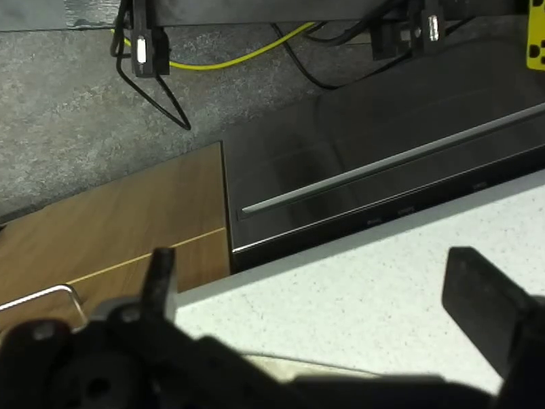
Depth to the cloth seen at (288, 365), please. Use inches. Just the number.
17.3
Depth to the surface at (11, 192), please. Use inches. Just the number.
48.4
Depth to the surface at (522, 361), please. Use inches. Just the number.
3.9
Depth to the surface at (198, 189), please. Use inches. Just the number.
31.6
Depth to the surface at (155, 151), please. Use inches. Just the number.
48.3
